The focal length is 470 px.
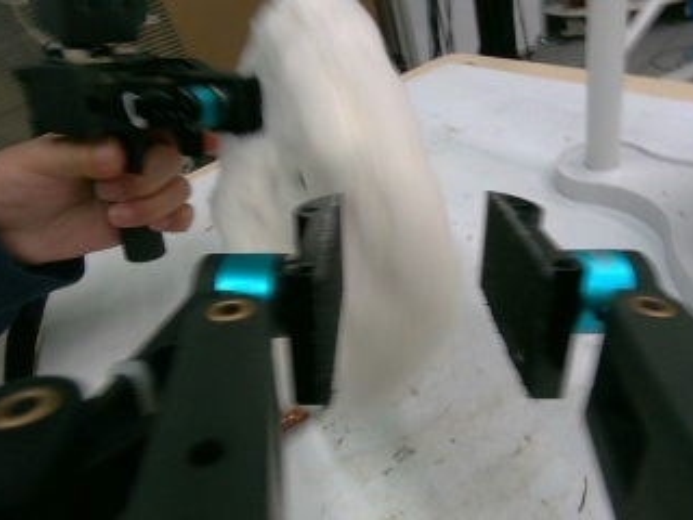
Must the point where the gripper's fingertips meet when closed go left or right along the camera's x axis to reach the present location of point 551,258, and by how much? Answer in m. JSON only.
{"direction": "right", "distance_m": 0.023}

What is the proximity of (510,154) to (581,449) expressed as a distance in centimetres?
25.0

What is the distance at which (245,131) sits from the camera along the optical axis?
0.671ft

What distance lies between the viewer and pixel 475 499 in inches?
6.80

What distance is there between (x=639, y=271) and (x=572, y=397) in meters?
0.128

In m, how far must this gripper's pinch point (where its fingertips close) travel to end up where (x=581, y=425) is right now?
0.120

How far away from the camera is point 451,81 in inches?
21.28

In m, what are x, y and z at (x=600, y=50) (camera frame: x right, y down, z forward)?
(0.142, -0.117, 0.252)

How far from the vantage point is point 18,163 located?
0.255m

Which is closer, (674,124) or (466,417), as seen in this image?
(466,417)

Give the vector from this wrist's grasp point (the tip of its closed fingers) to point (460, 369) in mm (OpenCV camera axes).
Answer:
(38, 46, 109)

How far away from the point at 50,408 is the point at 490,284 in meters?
0.100

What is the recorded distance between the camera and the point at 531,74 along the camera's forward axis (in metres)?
0.493

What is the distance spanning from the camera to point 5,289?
0.960 feet

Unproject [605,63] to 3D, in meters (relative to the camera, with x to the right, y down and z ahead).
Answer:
(0.146, -0.110, 0.254)

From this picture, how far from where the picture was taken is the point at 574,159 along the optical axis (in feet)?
1.011

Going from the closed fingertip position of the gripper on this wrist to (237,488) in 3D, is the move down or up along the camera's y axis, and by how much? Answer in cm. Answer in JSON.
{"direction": "down", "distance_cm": 1.7}

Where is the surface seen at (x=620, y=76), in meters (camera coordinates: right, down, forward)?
(0.157, -0.105, 0.258)

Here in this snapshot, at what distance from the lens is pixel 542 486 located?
0.554 feet

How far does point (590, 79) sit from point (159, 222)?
0.271 m

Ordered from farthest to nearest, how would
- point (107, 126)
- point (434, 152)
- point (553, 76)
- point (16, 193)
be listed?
point (553, 76)
point (434, 152)
point (16, 193)
point (107, 126)

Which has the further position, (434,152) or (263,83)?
(434,152)

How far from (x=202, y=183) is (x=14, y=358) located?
0.779 feet

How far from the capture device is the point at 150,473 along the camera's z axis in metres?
0.051

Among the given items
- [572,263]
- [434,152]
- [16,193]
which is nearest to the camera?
[572,263]

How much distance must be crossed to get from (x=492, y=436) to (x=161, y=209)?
21.8cm

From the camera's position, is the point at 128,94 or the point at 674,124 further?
the point at 674,124
